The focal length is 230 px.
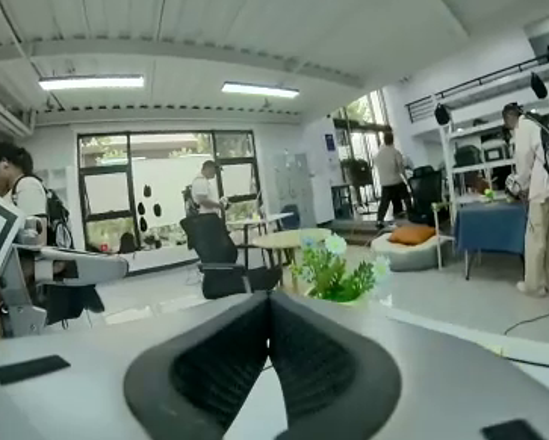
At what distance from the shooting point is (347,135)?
4963 mm

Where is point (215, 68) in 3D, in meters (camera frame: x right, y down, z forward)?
(-0.810, -2.041, 2.615)

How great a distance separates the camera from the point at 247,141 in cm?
467.8

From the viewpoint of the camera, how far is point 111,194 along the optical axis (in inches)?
138.03

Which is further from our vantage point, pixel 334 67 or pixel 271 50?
pixel 334 67

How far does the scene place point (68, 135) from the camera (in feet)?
9.46

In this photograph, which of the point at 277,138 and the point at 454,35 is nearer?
the point at 454,35

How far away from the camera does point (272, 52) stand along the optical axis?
2.44 m

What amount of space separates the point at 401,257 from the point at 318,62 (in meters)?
2.86

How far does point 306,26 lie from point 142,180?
11.855ft

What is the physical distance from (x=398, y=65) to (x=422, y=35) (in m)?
0.74

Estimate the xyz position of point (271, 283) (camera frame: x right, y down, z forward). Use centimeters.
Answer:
(-2.1, 46.2, 165.5)

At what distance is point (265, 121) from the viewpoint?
4.61m

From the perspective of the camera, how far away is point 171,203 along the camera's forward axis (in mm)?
4025

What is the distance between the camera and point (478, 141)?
225.2 centimetres

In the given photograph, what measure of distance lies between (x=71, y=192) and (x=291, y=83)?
13.144 feet

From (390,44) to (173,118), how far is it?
3799 millimetres

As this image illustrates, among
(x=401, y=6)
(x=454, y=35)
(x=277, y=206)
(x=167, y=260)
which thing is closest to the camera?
(x=401, y=6)

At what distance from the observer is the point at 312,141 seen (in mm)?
4840

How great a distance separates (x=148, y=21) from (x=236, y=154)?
3150 mm

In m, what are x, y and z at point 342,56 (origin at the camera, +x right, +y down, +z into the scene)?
(1.011, -2.316, 2.690)

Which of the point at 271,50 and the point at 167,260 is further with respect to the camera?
the point at 167,260

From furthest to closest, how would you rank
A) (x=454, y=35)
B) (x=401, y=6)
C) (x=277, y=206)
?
1. (x=277, y=206)
2. (x=454, y=35)
3. (x=401, y=6)
